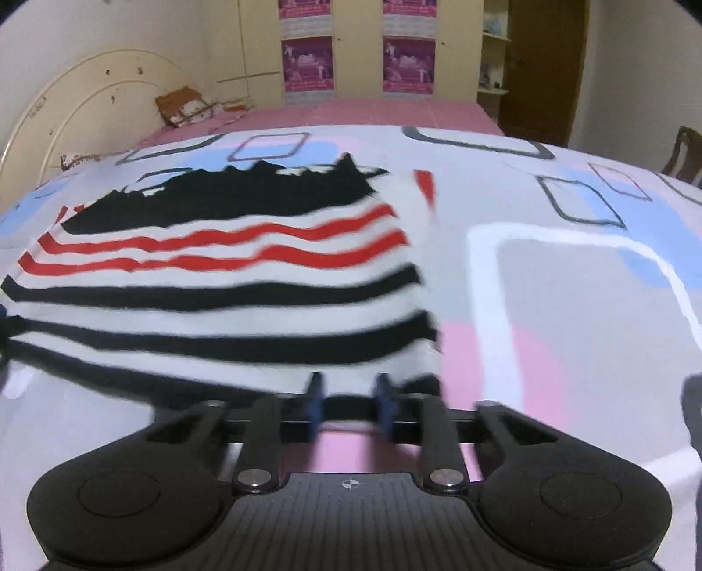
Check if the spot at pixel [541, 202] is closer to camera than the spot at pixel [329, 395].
no
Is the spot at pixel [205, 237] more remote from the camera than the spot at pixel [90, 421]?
yes
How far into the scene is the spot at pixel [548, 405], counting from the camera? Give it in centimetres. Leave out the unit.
14.8
